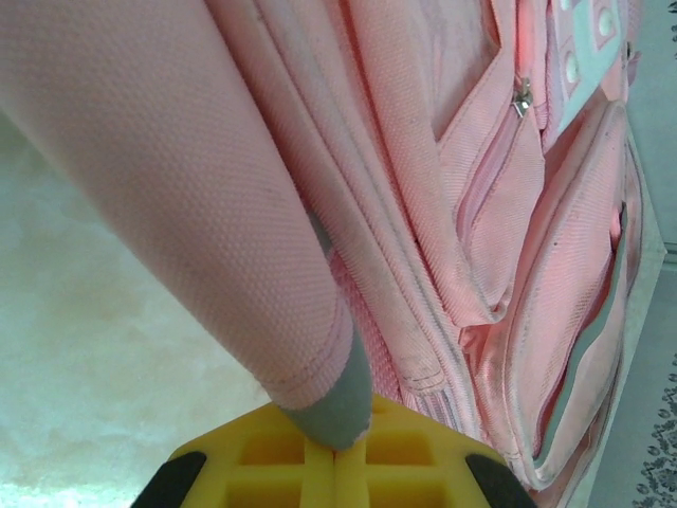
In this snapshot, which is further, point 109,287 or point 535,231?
point 535,231

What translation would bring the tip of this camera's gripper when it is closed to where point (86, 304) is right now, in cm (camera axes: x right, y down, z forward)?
(-8.5, -1.8, 4.8)

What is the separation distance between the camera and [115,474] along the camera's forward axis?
6.15 inches

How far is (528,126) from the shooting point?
172mm

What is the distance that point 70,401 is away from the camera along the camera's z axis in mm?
143

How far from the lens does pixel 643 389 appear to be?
0.668m

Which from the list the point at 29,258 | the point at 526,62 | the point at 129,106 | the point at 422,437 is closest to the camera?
the point at 129,106

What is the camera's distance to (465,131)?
14.1 centimetres

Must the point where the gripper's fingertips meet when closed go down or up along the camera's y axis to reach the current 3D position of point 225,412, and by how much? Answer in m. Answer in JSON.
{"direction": "down", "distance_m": 0.034}

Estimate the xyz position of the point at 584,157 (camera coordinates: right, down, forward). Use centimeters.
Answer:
(12.9, -5.1, 21.1)

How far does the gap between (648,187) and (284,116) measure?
2.297 ft

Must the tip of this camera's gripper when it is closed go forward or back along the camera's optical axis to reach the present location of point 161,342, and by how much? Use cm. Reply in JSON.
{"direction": "forward", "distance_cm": 6.7}

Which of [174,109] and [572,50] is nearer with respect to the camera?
[174,109]

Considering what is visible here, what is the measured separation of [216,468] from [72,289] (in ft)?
0.350

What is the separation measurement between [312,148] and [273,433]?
0.180 ft

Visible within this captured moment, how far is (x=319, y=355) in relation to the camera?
0.203 feet

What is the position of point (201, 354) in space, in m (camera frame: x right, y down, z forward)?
(-0.054, 0.040, 0.172)

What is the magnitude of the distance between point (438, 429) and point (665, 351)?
31.90 inches

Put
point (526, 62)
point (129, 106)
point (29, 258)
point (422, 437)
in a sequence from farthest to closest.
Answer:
point (526, 62) → point (29, 258) → point (422, 437) → point (129, 106)

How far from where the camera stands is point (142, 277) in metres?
0.152

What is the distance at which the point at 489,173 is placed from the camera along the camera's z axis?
0.156 metres

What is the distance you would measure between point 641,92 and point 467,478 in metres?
0.576

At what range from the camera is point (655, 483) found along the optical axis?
0.611 meters

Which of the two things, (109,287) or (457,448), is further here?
(109,287)

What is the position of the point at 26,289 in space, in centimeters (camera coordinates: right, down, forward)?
(-9.6, 1.0, 13.0)

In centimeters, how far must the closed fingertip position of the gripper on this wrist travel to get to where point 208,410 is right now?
10.5

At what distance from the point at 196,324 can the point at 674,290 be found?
32.97 inches
